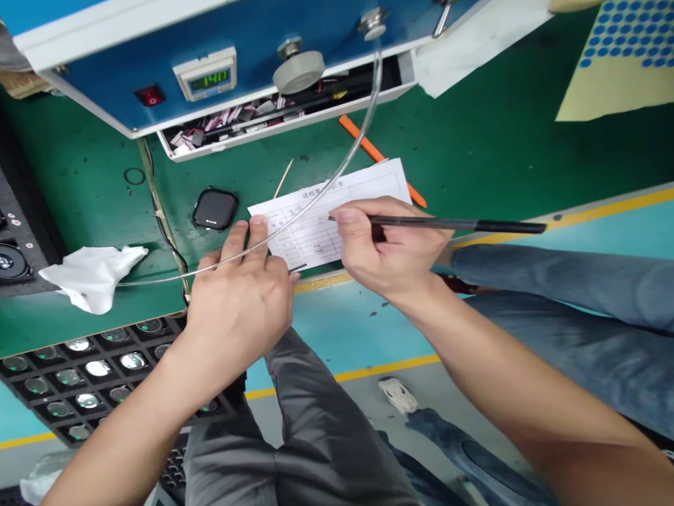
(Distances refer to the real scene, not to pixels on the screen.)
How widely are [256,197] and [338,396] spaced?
57.2 centimetres

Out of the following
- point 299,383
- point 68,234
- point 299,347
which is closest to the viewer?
point 68,234

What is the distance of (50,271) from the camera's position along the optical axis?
0.154 m

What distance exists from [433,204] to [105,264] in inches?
12.83

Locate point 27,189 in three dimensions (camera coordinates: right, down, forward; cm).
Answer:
(-27.1, -8.3, 15.5)

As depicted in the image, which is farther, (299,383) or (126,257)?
(299,383)

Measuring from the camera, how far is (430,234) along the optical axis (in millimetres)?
223

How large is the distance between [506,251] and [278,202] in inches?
31.40

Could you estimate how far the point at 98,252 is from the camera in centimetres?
19.8

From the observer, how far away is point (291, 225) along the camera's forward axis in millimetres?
261

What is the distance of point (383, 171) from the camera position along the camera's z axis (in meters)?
0.271

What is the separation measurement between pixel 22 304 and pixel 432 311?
430 millimetres

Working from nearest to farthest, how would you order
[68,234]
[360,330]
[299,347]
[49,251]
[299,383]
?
[49,251], [68,234], [299,383], [299,347], [360,330]

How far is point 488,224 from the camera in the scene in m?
0.190

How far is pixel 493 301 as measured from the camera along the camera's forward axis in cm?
109.6

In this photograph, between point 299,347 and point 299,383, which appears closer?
point 299,383

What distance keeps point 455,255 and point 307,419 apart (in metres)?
0.749

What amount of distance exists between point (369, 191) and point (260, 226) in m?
0.108

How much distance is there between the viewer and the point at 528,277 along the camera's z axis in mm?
840

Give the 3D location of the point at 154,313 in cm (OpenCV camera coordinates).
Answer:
(-19.9, 9.3, 24.4)

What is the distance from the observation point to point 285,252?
0.871ft

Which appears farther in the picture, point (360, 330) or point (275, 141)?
point (360, 330)

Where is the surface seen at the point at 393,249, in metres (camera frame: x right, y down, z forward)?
(0.037, -0.003, 0.231)
